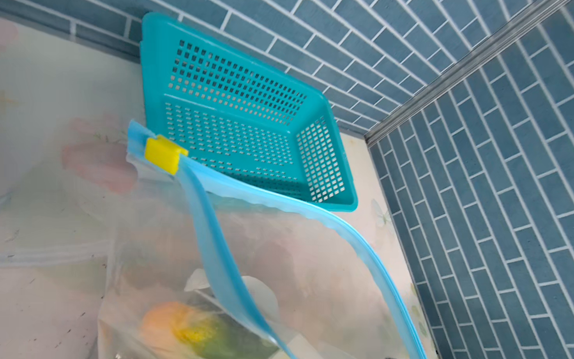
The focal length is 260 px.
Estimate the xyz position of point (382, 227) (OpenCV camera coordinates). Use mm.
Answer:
(272, 132, 713)

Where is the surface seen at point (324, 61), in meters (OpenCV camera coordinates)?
(0.083, -0.231, 0.598)

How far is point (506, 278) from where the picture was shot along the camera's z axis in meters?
0.58

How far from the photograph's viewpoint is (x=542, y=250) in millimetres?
536

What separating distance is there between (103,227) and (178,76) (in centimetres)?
24.6

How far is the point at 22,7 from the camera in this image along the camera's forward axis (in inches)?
16.49

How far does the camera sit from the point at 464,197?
26.59 inches

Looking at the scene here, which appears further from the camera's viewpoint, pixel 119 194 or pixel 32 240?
pixel 119 194

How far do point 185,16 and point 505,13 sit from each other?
0.67 m

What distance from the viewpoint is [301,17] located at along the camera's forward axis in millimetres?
507

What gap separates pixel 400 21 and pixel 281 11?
247 millimetres

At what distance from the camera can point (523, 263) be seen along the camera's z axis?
0.56m

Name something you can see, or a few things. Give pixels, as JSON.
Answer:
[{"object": "zipper", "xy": [208, 227]}]

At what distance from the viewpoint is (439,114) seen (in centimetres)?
75.2

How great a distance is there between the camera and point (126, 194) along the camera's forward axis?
0.37 meters

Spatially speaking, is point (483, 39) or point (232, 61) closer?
point (232, 61)

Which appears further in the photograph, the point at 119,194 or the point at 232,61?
the point at 232,61

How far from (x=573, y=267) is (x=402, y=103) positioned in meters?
0.56
